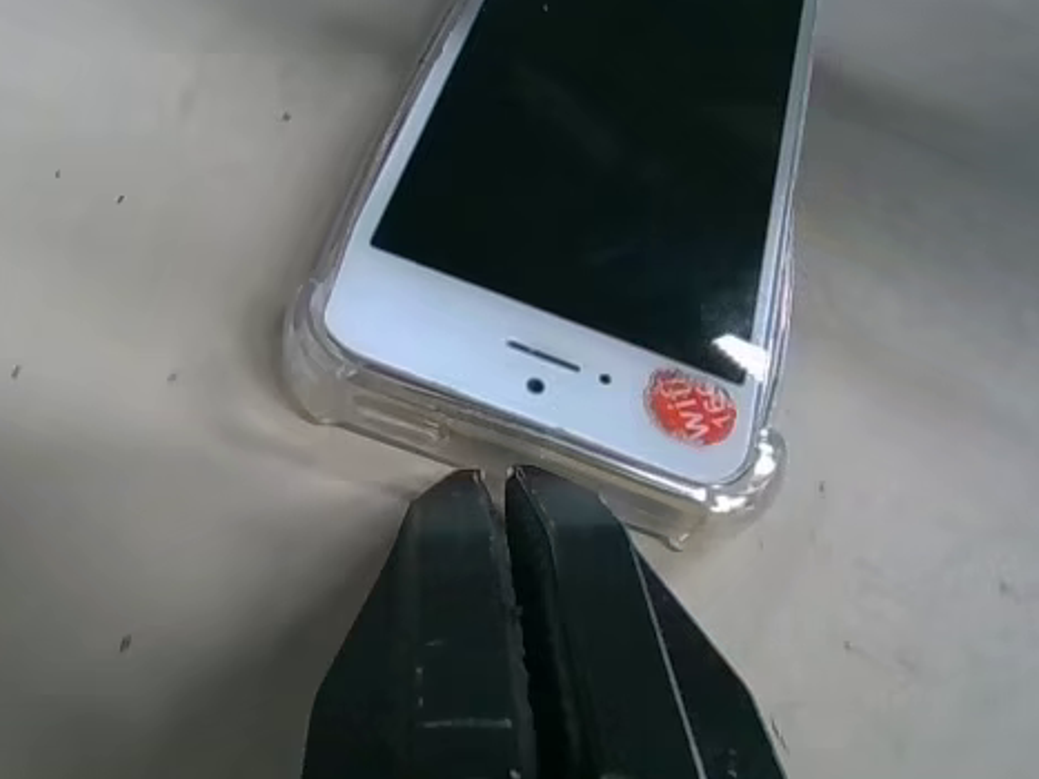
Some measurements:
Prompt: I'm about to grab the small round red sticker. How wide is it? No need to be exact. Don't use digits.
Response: One centimetre

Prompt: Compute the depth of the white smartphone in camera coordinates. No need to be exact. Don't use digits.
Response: Eleven centimetres

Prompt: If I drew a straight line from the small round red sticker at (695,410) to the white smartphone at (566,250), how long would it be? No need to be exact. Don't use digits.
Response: Three centimetres

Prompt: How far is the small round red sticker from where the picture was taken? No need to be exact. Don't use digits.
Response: Ten centimetres

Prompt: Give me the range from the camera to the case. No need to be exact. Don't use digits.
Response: Ten centimetres

